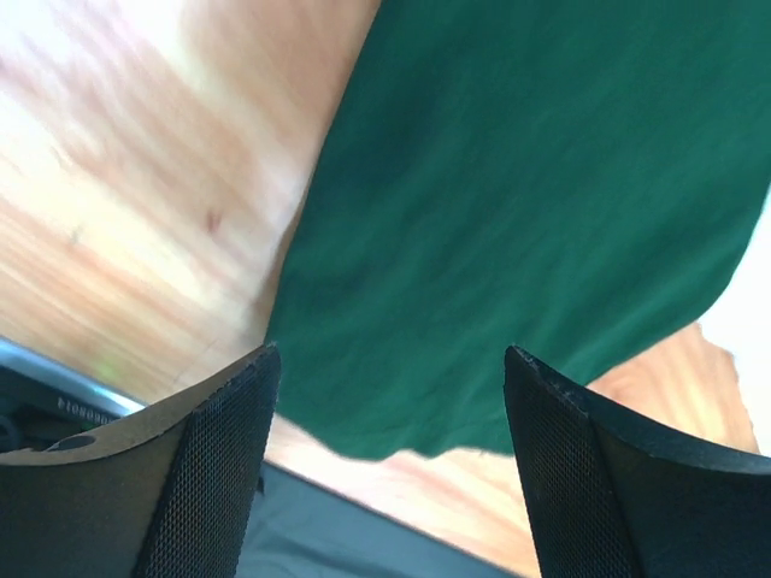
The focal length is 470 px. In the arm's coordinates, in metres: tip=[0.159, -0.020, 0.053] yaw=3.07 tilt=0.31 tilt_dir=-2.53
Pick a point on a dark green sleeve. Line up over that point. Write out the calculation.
Dark green sleeve: pixel (545, 171)
Going straight down, the gripper lands at: (363, 274)
Error right in the image ~ 0.071 m
Error up in the image ~ 0.036 m
Image right, in the arm's axes = (cos(yaw), sin(yaw)) = (cos(3.07), sin(3.07)) = (-0.997, 0.072)
Image up, in the arm's axes = (-sin(yaw), cos(yaw)) = (-0.072, -0.997)
Move = error right * image right + error up * image up = 0.071 * (-0.997, 0.072) + 0.036 * (-0.072, -0.997) = (-0.073, -0.031) m
New position = tip + move = (0.159, -0.020) + (-0.073, -0.031) = (0.086, -0.051) m
Distance to move = sqrt((-0.073)**2 + (-0.031)**2) = 0.079 m
Lined up already (within 0.02 m)? 0.079 >= 0.02, so no
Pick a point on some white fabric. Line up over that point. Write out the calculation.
White fabric: pixel (737, 324)
Going straight down, the gripper lands at: (363, 274)
Error right in the image ~ 0.214 m
Error up in the image ~ -0.069 m
Image right, in the arm's axes = (cos(yaw), sin(yaw)) = (cos(3.07), sin(3.07)) = (-0.997, 0.072)
Image up, in the arm's axes = (-sin(yaw), cos(yaw)) = (-0.072, -0.997)
Move = error right * image right + error up * image up = 0.214 * (-0.997, 0.072) + (-0.069) * (-0.072, -0.997) = (-0.208, 0.084) m
New position = tip + move = (0.159, -0.020) + (-0.208, 0.084) = (-0.049, 0.064) m
Distance to move = sqrt((-0.208)**2 + 0.084**2) = 0.224 m
Lined up already (within 0.02 m)? 0.224 >= 0.02, so no
